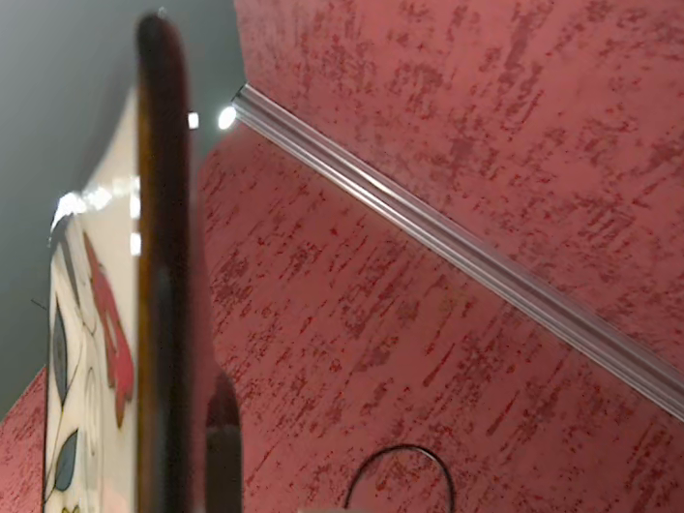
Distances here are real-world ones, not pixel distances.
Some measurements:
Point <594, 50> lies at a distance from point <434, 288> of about 41.5 cm.
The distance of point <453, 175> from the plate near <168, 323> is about 74.3 cm.
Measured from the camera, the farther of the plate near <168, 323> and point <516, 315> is point <516, 315>.
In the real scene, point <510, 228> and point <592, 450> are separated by 26.3 cm, point to point.
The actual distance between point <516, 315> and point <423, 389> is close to 14.7 cm.
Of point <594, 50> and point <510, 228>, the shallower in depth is point <594, 50>.
